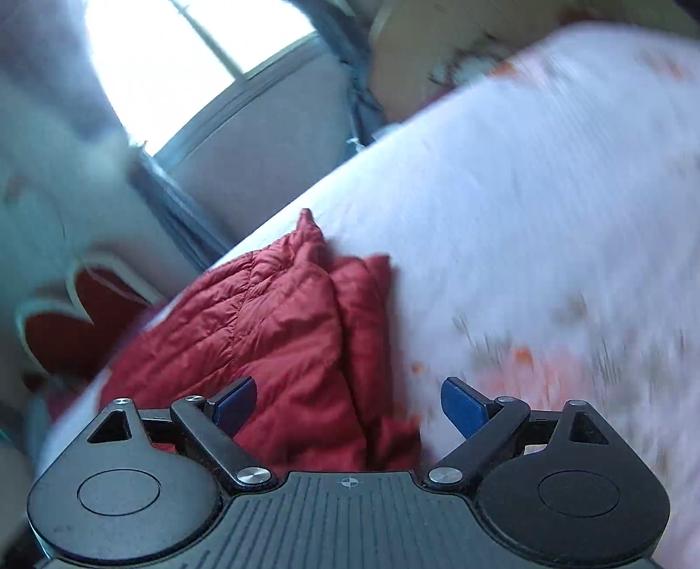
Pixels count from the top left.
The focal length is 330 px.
please estimate depth for the spot at column 283, row 159
Use inches.
45.5 inches
I'd like the distance from the camera to the spot at column 546, row 132. Use inches.
7.2 inches
depth of the spot at column 206, row 89
Use inches.
37.2 inches
Distance of the spot at column 316, row 213 from the lens, in inches?
11.7 inches
Distance, the spot at column 206, row 89 to the spot at column 283, row 159, in inches?
16.9 inches
